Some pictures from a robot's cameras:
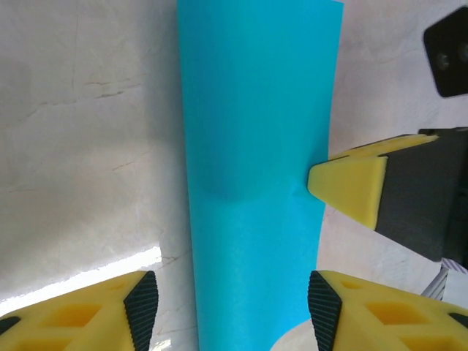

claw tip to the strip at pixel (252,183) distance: 1.9 in
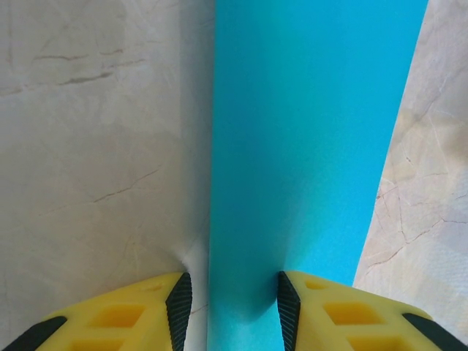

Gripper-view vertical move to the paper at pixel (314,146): Up
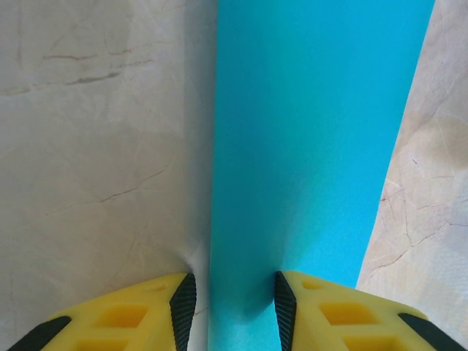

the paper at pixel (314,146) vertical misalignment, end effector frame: 1.6 in up
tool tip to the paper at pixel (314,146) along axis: 0.8 in
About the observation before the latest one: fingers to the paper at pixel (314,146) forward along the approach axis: 0.8 in
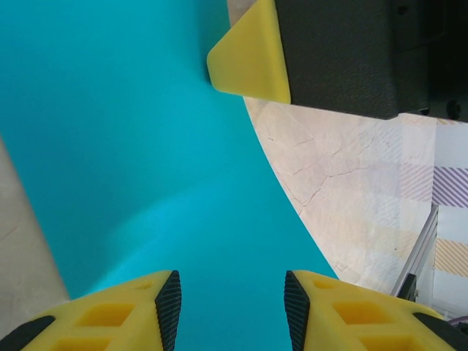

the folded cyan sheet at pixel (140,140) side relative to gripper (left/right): Left
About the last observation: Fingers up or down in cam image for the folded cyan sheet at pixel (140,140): Up
